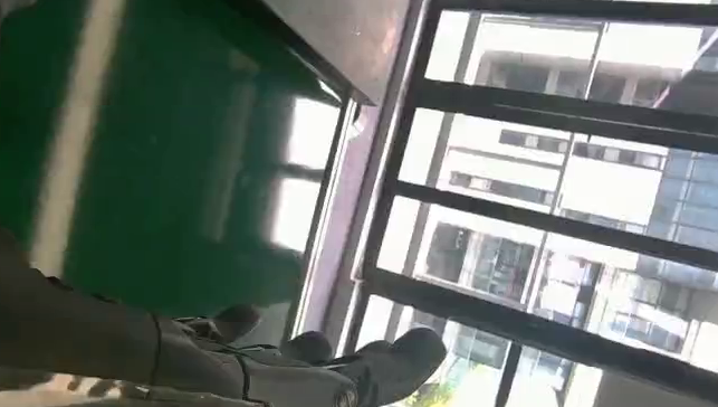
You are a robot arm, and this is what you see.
Q: Estimate depth: the point at 704,28. Report lengths in centimetres.
A: About 297 cm
Q: Estimate depth: the point at 465,284. Report lengths in centimetres.
A: About 322 cm
Q: Estimate depth: the point at 237,37. Report lengths in centimetres.
A: About 59 cm
Q: Estimate depth: the belt at 153,180. Report lengths in centimetres.
A: About 51 cm
Q: Estimate depth: the point at 610,309. Report lengths in centimetres.
A: About 292 cm
Q: Estimate depth: the point at 518,155. Report lengths in centimetres.
A: About 321 cm
